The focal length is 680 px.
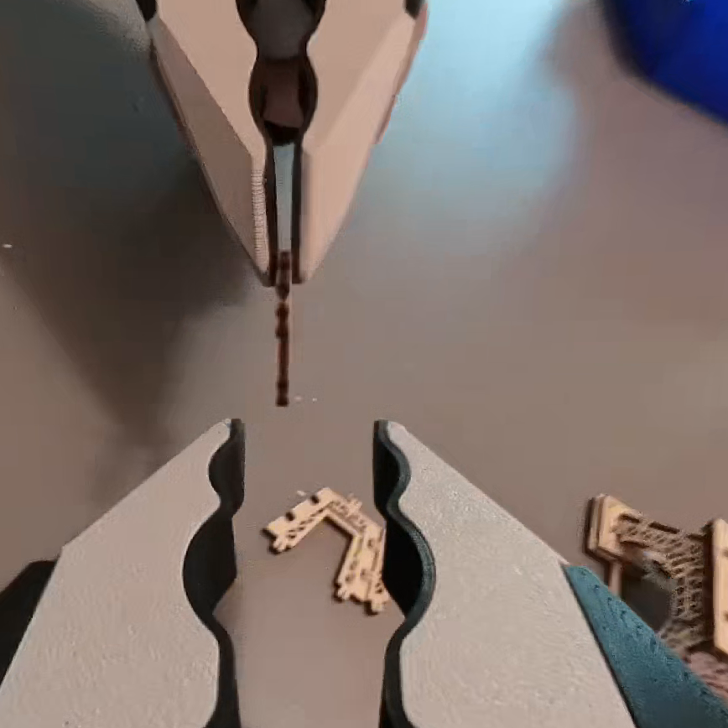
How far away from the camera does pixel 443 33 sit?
1.438ft

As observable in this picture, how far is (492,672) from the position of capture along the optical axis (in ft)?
0.240

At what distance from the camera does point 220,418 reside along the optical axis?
20.7 cm

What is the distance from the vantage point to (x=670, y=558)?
22.4cm

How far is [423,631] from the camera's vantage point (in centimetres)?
7.8

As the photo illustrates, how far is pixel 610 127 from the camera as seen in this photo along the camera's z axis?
1.531 ft

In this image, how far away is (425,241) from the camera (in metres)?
0.310
